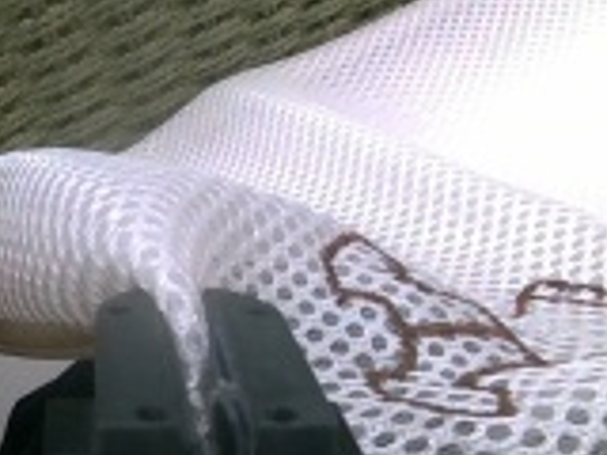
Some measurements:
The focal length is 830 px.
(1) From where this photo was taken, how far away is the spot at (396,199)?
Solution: I'd say 25.7 centimetres.
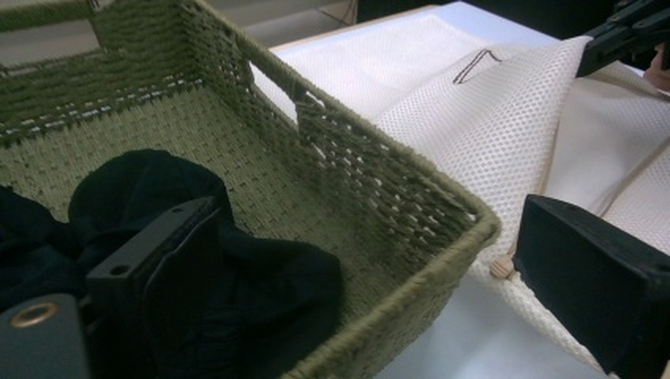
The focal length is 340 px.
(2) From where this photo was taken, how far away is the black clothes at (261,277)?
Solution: I'd say 21.0 centimetres.
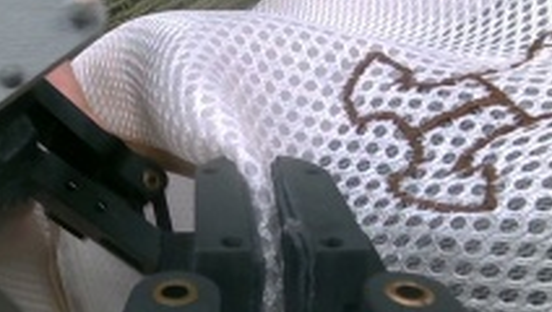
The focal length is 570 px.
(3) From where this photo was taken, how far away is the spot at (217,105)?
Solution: I'd say 12.7 centimetres.
